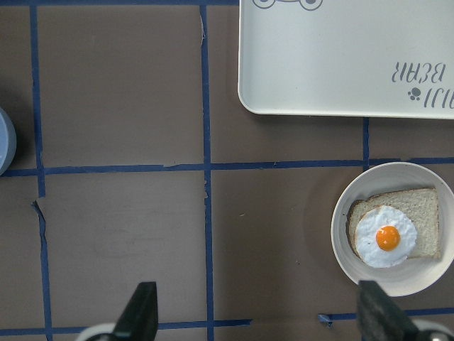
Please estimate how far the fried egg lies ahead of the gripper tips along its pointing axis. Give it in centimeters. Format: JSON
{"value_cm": 30.6}

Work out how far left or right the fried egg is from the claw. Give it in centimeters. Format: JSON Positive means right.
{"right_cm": 20.9}

